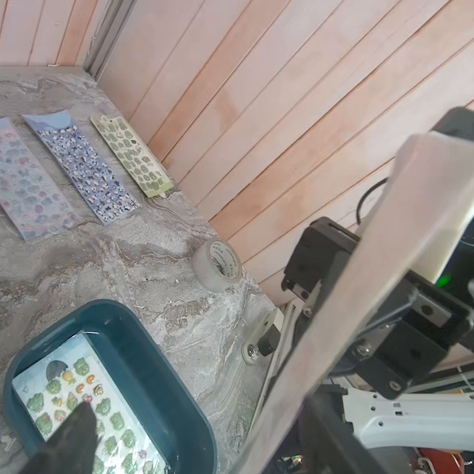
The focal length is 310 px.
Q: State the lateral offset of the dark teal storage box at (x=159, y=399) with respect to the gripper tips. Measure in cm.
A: 5.2 cm to the left
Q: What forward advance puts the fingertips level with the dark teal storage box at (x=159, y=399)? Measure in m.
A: 0.210 m
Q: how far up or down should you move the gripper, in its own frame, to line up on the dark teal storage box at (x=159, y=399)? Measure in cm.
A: 27.4 cm down
